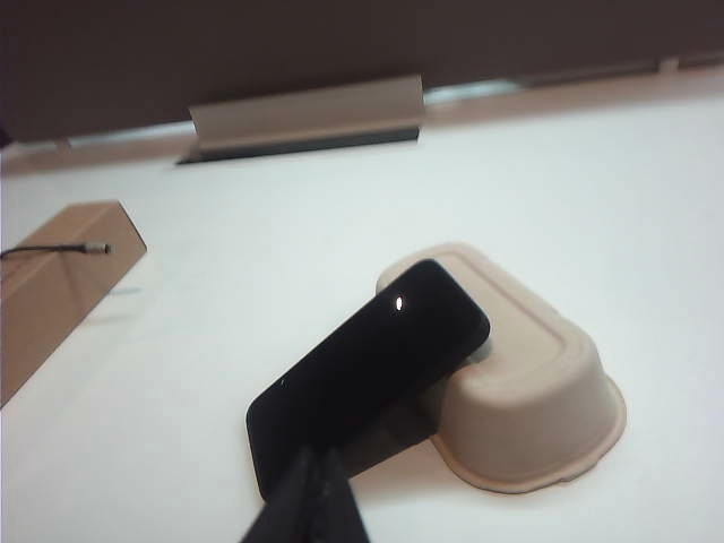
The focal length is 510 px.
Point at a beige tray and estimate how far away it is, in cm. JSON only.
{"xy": [528, 415], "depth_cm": 26.1}
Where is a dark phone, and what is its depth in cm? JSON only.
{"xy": [419, 328], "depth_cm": 29.5}
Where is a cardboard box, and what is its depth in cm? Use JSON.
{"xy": [51, 289], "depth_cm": 46.0}
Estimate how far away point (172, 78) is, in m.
0.810
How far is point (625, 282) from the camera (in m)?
0.386
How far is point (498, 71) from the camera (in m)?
0.718
